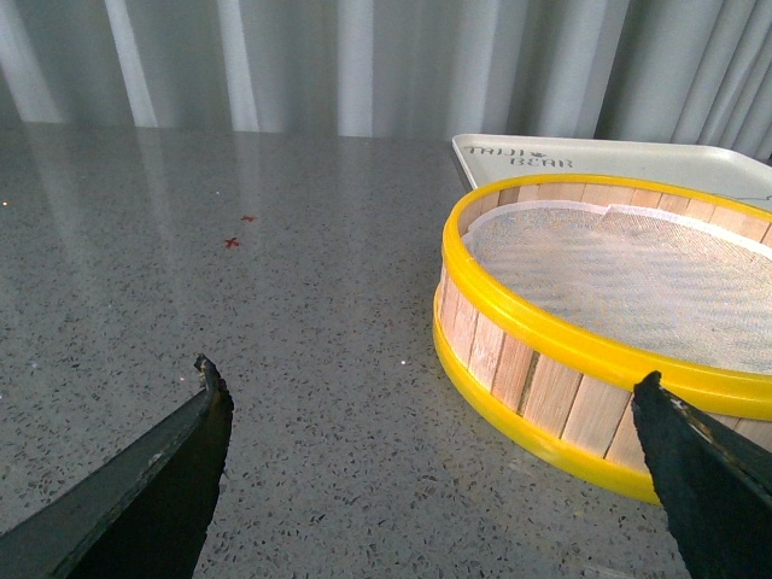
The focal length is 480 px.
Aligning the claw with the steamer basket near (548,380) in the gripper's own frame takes 5.7 centimeters right and 5.7 centimeters down.
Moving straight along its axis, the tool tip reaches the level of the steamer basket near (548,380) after 7.4 centimeters.
